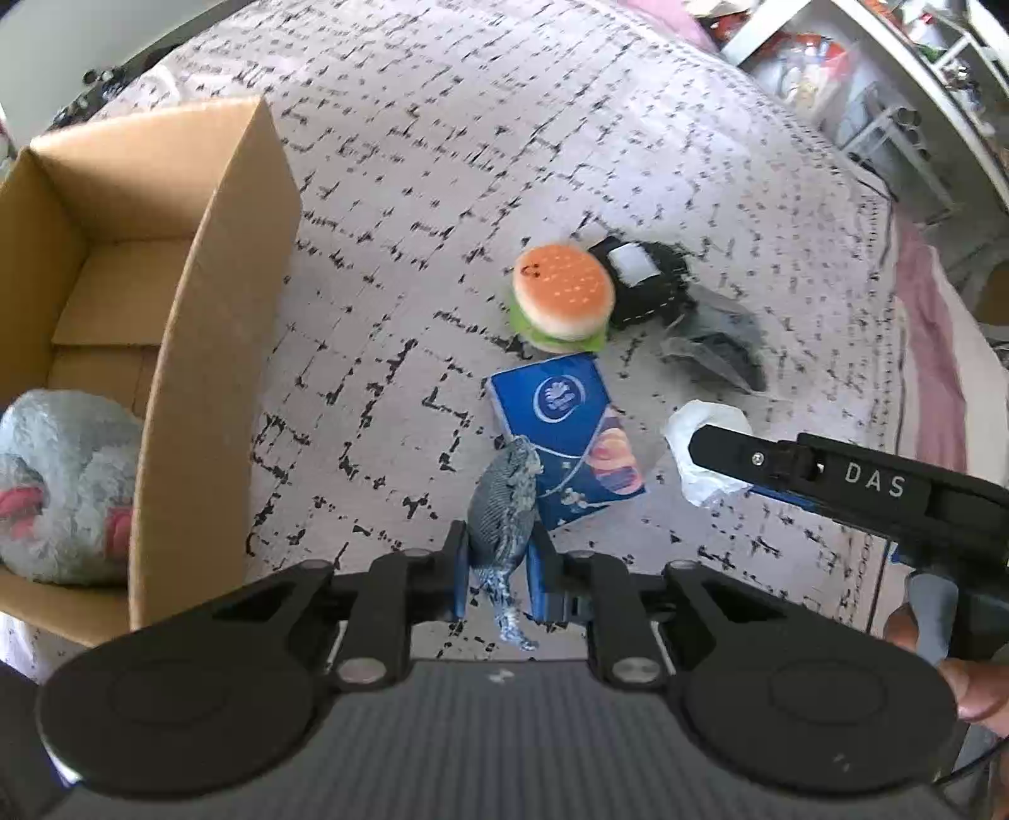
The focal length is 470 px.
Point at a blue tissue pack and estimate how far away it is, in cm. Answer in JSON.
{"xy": [555, 402], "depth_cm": 20.2}
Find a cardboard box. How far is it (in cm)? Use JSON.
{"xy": [149, 231], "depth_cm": 19.3}
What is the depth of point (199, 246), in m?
0.116
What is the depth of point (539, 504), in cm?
18.9
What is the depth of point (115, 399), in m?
0.178
